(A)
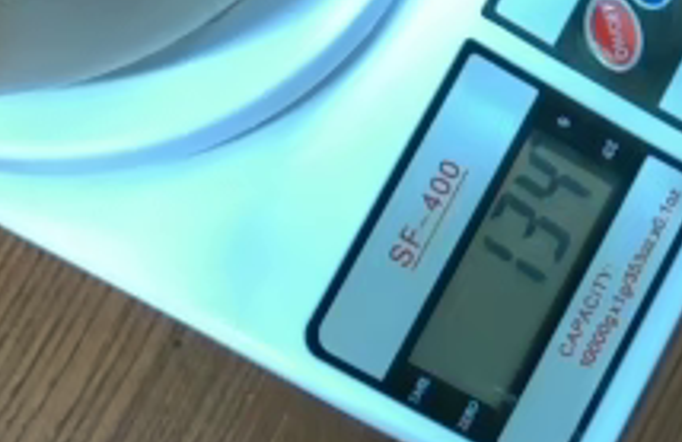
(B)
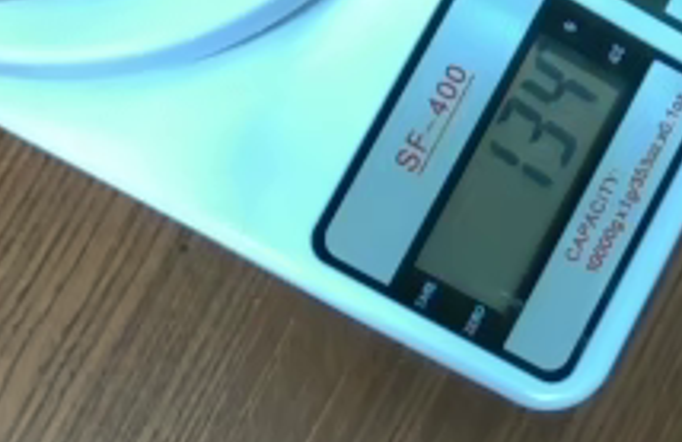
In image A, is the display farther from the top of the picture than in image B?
yes
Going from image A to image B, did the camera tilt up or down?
down
